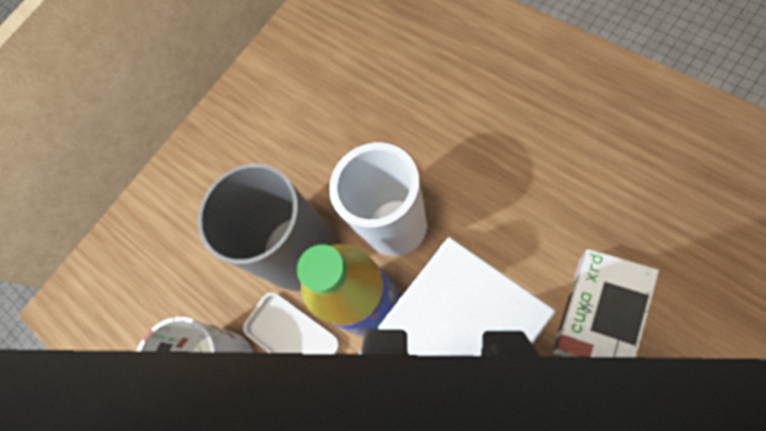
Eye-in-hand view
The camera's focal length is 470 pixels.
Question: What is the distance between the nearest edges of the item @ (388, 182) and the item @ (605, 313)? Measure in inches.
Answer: 5 inches.

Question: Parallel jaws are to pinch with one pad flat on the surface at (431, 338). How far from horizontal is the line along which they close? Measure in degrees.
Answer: 90 degrees.

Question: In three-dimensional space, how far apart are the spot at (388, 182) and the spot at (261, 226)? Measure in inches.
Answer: 5 inches.

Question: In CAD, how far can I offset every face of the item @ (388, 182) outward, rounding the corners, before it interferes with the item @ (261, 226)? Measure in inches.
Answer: 1 inch.

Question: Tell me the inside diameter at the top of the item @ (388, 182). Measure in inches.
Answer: 2 inches.

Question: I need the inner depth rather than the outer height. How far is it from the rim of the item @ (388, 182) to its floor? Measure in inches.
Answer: 4 inches.

